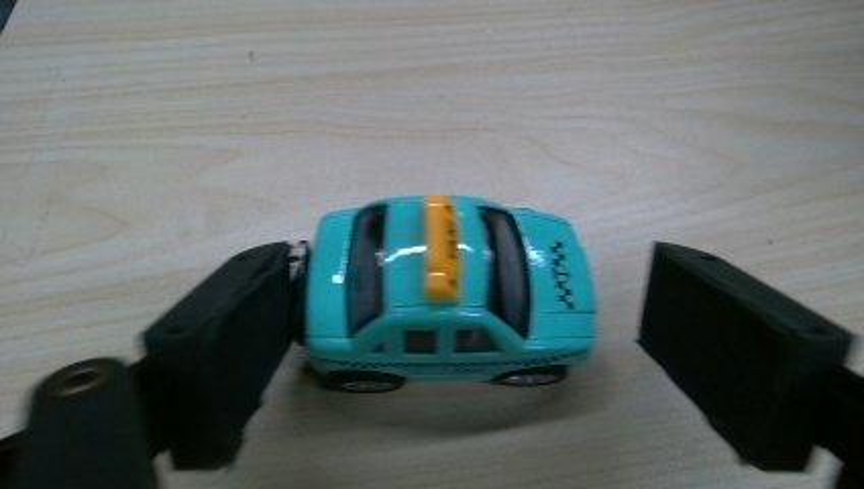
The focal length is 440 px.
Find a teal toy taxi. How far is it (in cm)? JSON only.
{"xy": [451, 290], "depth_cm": 7.2}
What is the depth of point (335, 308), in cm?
7.8
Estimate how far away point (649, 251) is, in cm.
12.2
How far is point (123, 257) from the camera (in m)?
0.117
